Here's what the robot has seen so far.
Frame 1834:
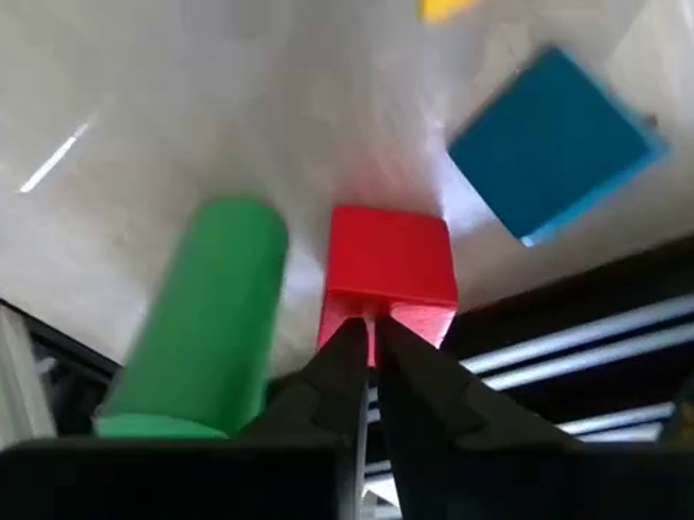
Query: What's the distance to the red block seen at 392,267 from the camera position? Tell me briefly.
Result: The red block seen at 392,267 sits about 11.1 cm away.
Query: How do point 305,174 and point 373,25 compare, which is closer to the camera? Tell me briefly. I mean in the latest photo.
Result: Point 373,25.
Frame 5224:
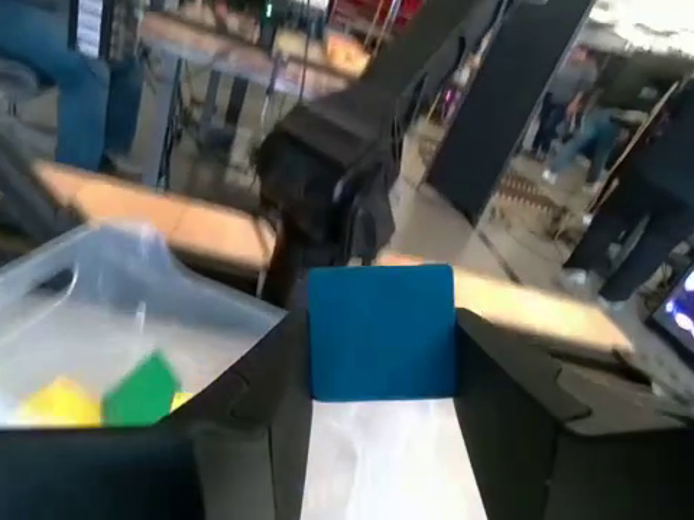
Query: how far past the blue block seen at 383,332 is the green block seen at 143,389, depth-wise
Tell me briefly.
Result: Estimated 12.4 cm.
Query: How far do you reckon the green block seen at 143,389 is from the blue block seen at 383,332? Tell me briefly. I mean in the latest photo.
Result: Looks like 16.9 cm.
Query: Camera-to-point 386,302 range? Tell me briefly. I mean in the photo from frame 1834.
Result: Roughly 10.5 cm from the viewpoint.
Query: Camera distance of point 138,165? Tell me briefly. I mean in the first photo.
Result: Around 12.2 cm.
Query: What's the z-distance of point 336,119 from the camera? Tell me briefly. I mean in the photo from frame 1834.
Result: Roughly 11.0 cm.
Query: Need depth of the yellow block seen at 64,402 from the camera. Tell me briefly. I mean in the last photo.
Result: I'd say 21.3 cm.
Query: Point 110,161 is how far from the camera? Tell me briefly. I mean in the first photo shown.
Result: It's 12.2 cm away.
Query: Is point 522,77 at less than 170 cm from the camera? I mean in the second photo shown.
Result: no
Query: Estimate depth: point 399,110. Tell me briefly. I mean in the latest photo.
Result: Its depth is about 29.9 cm.
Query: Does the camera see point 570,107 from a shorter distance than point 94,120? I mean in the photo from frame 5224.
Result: no
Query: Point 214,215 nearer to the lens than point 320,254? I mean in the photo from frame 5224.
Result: no
